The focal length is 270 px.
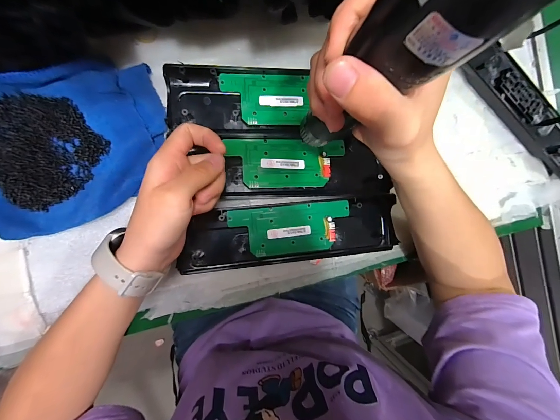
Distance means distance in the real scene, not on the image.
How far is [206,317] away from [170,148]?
1.227ft

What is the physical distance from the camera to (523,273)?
0.432 meters

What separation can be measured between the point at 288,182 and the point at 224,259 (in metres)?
0.111

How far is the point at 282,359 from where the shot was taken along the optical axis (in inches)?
11.93

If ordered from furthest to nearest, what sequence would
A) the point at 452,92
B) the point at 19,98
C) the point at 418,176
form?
the point at 452,92
the point at 19,98
the point at 418,176

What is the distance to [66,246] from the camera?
0.918 ft

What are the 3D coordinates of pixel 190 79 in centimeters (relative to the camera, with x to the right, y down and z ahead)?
(-9.5, -13.9, 28.6)

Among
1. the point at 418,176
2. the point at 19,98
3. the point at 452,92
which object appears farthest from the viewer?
the point at 452,92

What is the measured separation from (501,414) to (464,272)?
0.113 m

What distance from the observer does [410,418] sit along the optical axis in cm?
22.3

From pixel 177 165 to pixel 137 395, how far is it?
1.230 m

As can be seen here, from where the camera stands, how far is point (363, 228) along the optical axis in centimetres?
32.7

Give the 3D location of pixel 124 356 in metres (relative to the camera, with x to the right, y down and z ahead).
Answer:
(-0.617, 0.580, 1.069)

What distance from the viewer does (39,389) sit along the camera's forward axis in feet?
0.746

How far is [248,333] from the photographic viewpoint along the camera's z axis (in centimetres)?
39.6

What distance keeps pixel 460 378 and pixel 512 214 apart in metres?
0.246

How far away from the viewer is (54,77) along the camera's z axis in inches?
10.01

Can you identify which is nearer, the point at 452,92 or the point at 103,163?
the point at 103,163

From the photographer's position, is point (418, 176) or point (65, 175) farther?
point (65, 175)

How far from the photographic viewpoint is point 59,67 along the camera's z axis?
253 millimetres

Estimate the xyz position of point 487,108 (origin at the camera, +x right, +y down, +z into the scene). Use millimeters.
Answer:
(268, -131, 348)

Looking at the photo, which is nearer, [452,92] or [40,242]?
[40,242]

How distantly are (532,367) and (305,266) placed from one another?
0.212m
